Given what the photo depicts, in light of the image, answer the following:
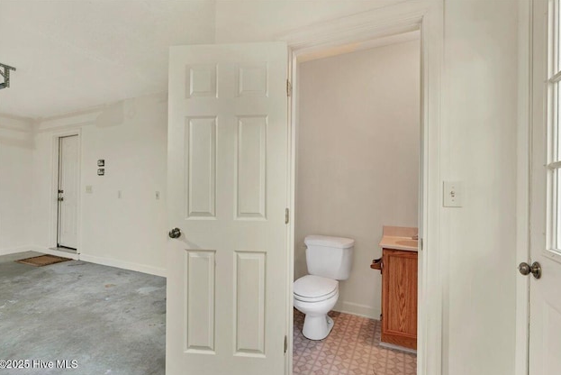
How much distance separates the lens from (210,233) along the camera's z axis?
1432mm

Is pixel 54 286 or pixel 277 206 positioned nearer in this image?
pixel 277 206

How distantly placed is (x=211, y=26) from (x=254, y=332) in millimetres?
2120

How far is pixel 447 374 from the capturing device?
1131 mm

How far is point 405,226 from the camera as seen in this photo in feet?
7.30

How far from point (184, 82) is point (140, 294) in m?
2.42

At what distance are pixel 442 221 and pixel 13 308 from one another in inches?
142

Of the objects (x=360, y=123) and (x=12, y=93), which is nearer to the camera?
(x=360, y=123)

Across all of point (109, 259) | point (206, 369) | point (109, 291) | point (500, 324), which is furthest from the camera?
point (109, 259)

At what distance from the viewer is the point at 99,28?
6.59 feet

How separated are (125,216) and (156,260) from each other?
79 centimetres

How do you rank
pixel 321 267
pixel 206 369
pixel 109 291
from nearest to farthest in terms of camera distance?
1. pixel 206 369
2. pixel 321 267
3. pixel 109 291

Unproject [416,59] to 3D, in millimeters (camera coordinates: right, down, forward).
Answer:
(1160, -1093, 2200)

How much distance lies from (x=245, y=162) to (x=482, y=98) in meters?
1.12

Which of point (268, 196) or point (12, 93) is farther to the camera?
point (12, 93)

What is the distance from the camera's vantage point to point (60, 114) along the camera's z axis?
14.0 ft

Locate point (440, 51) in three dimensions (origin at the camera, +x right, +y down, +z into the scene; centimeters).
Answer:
(71, -60, 114)

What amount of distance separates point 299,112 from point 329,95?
338 mm

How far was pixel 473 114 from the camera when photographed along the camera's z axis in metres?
1.11

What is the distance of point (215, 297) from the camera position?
4.68ft

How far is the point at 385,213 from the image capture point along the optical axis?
2.30m

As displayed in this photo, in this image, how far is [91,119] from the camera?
155 inches

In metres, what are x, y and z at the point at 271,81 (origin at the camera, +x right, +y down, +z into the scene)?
(-0.05, -0.57, 1.40)
